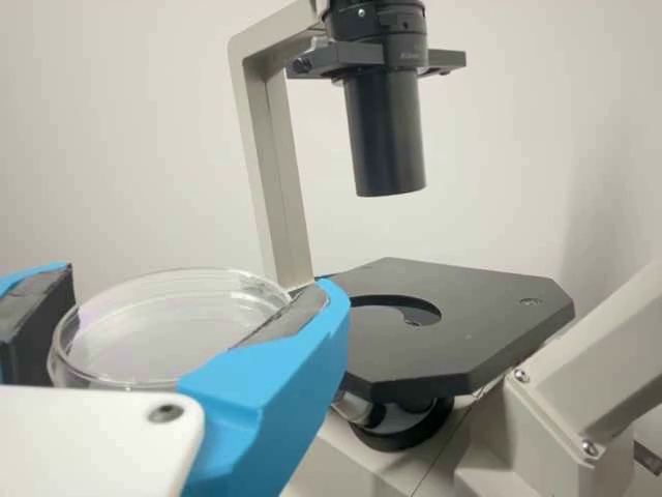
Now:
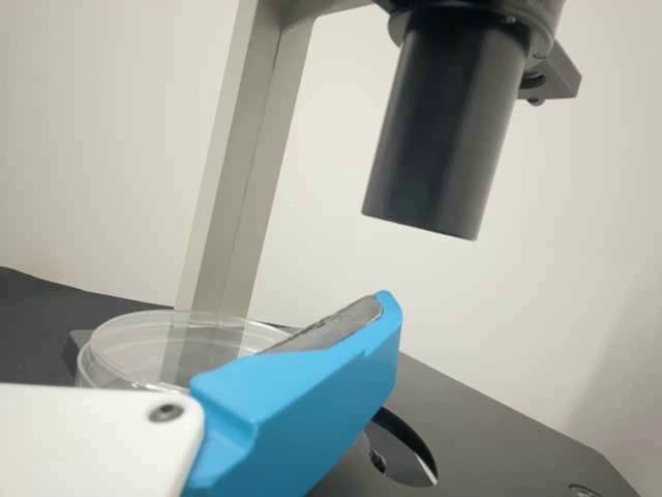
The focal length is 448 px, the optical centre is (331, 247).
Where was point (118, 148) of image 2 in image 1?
[165, 238]
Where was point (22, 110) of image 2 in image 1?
[79, 233]
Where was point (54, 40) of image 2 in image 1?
[87, 171]
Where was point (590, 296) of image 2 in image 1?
[543, 234]
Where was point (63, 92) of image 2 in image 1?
[107, 208]
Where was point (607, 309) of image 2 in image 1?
[557, 239]
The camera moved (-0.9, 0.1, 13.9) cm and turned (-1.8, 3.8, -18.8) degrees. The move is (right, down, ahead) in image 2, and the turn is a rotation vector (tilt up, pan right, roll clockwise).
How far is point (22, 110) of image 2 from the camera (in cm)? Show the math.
Same point in image 1: (79, 233)
Lens distortion: small
Corrected for the turn = (79, 233) rotated by (1.8, -3.8, 18.8) degrees = (59, 129)
Disparity in x = 59 - 22 = 37 px
Pixels from centre = 59 - 331 = -272 px
Depth = (focal length * move right - pixels from centre * move ahead) / disparity = (448 * (-0.9) - (-272) * 13.9) / 37 = (-403.2 - (-3780.8)) / 37 = 3377.6 / 37 = 91.3 cm
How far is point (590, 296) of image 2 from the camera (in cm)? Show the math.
Same point in image 1: (543, 234)
Lens distortion: small
Corrected for the turn = (543, 234) rotated by (1.8, -3.8, 18.8) degrees = (503, 283)
Disparity in x = 503 - 590 = -87 px
Pixels from centre = 503 - 331 = 172 px
Depth = (focal length * move right - pixels from centre * move ahead) / disparity = (448 * (-0.9) - 172 * 13.9) / (-87) = (-403.2 - 2390.8) / (-87) = -2794 / (-87) = 32.1 cm
